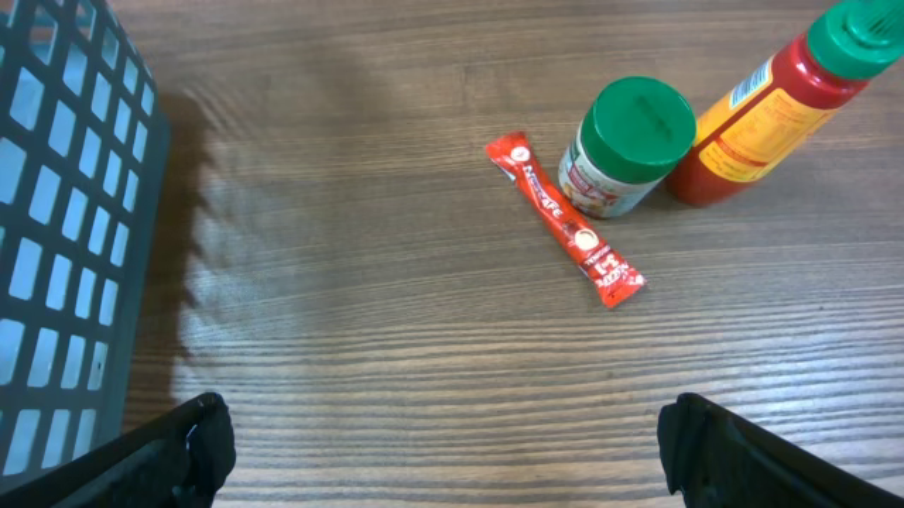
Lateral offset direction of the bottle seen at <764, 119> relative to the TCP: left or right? right
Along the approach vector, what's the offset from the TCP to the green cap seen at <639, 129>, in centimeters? 21.6
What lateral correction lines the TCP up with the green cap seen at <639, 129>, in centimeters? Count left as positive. -11.4
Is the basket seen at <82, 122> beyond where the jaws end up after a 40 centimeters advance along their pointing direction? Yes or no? No.
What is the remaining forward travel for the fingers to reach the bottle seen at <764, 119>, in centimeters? 21.1
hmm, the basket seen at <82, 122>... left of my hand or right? left
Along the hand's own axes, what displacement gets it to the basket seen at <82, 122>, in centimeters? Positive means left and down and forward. [19.7, -3.0, 17.7]
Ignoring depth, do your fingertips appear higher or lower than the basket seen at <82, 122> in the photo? Lower.
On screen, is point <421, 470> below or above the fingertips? Below.
